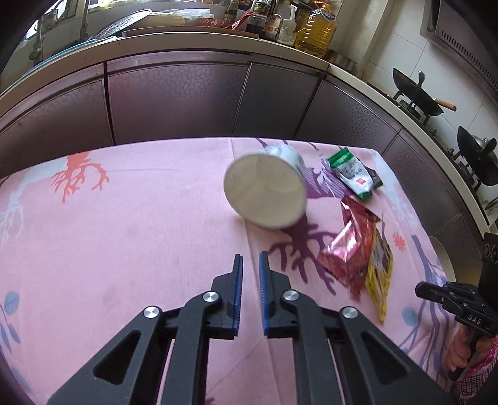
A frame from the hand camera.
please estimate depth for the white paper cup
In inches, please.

about 6.0 inches

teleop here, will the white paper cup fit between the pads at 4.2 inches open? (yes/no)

yes

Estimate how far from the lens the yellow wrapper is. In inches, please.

about 5.8 inches

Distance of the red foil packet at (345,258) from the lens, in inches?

about 6.0 inches

